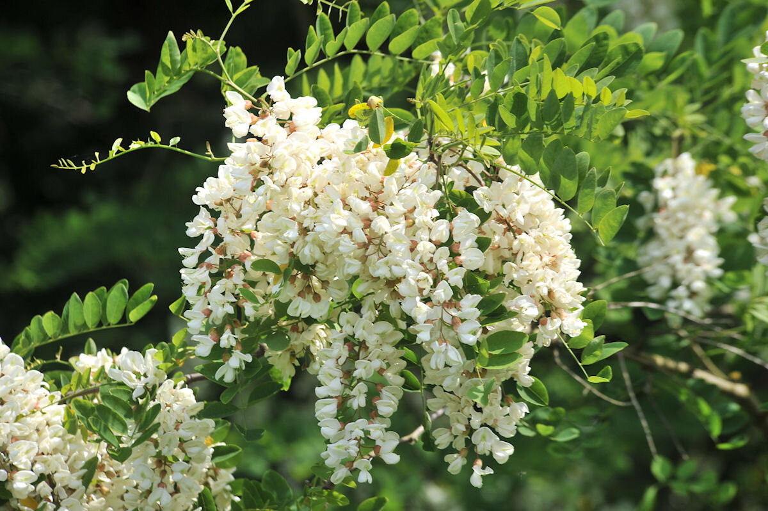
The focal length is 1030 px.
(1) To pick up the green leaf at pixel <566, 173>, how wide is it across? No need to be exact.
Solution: 2 cm
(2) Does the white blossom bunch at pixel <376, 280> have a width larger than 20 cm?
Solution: yes
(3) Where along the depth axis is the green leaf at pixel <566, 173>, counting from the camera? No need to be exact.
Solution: 92 cm
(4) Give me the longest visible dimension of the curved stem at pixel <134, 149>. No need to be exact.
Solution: 16 cm
